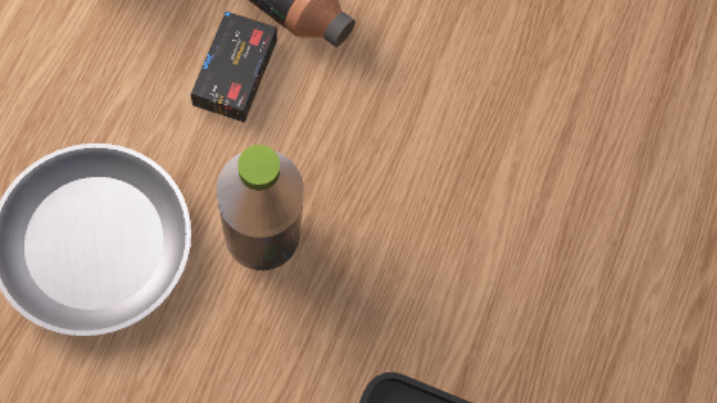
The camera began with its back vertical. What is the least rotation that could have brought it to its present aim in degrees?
71 degrees
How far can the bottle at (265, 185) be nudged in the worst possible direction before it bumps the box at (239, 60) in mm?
75 millimetres
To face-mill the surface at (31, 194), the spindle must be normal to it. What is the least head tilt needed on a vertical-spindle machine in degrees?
31 degrees
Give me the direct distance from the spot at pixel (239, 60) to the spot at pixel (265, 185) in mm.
225 millimetres
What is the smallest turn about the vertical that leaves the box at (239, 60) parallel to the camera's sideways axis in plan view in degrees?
72 degrees
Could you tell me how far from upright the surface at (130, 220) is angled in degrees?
90 degrees
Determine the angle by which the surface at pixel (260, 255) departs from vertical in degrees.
0 degrees
